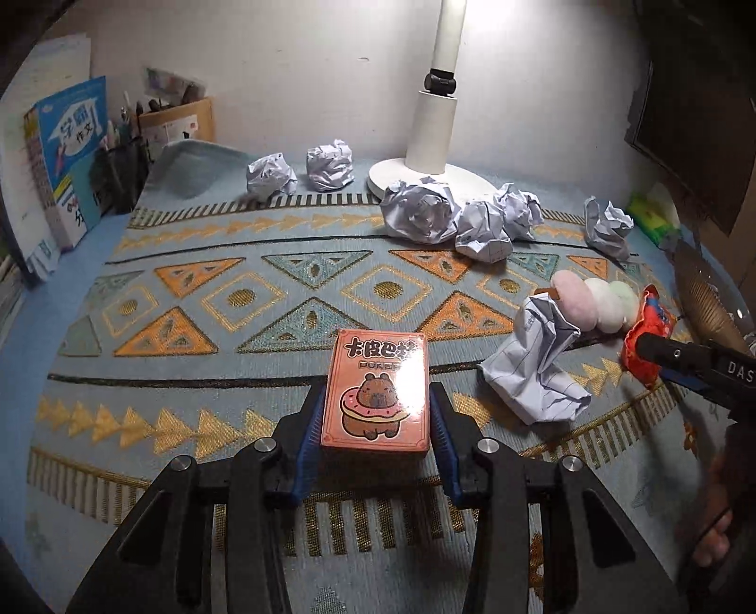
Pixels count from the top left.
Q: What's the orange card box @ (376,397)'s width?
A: 1.5 in
